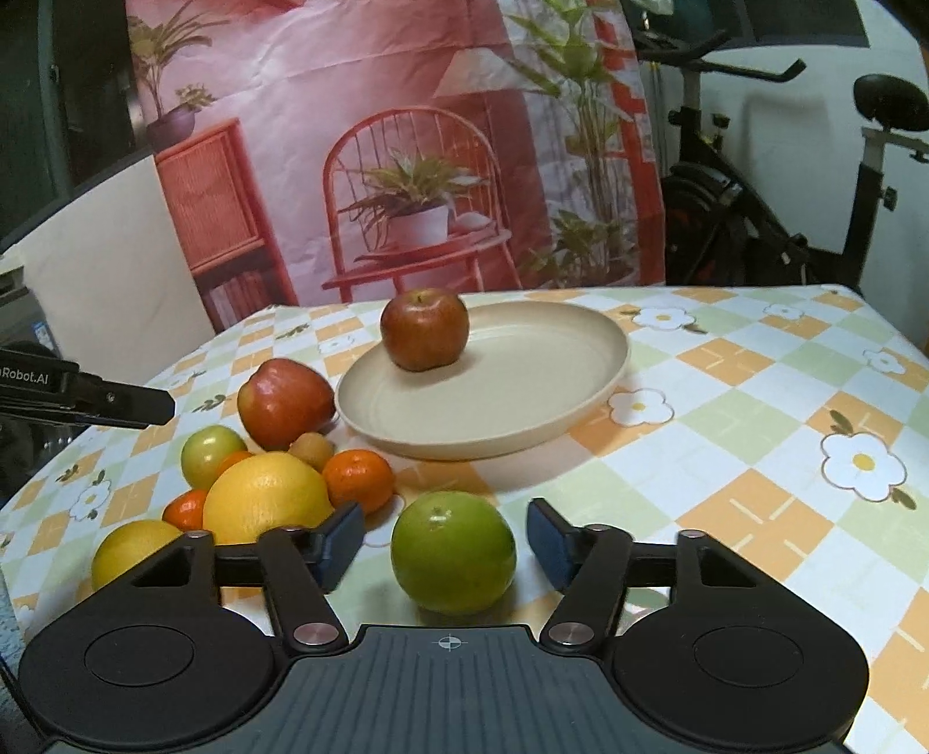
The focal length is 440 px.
**Question:** Does `assert z(the green fruit @ (453, 546)) <= z(the dark red apple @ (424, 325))` pass, with z the distance along the camera's optical axis?
**Answer:** Yes

**Question:** If the camera moved only as far as the dark red apple is away, would it still fall short of the green fruit @ (453, 546)?
**Answer:** No

